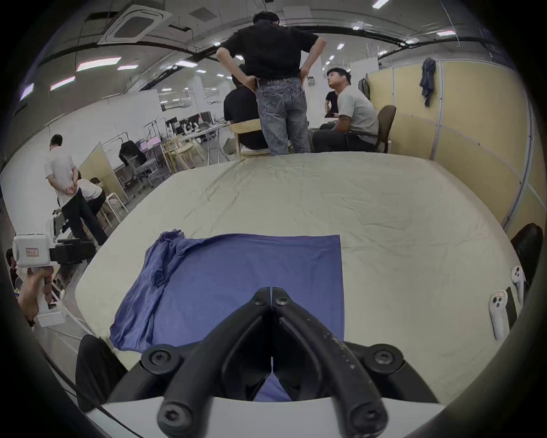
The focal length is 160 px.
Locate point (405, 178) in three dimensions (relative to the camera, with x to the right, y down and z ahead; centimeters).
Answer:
(59.3, -18.6, 55.5)

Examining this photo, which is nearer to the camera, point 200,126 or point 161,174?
point 200,126

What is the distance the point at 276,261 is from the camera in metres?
0.363

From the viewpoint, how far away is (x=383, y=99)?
62.66 inches

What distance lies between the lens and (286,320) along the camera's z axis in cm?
7.2

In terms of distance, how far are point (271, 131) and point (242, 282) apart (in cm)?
100.9

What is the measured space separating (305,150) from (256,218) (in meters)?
0.915

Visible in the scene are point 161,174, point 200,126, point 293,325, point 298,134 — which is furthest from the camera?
point 161,174

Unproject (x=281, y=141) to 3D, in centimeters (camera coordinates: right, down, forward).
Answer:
(5.6, -54.7, 105.5)

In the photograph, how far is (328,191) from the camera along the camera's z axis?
0.553 metres

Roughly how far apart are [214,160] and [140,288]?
1.892 metres

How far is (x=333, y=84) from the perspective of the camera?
1048mm

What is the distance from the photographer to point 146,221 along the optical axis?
0.618 m

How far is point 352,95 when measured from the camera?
3.139ft

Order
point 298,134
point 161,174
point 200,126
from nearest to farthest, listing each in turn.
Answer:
point 298,134 < point 200,126 < point 161,174

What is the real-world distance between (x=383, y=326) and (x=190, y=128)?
6.907 m

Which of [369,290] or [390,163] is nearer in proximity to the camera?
[369,290]

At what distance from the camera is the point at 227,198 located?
628 mm

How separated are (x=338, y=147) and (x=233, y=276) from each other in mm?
1324

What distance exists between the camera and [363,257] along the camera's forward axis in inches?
12.86

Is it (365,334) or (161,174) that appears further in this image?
(161,174)

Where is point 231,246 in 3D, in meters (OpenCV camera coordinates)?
(-0.115, 0.071, 0.421)

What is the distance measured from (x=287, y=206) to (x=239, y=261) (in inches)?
9.49
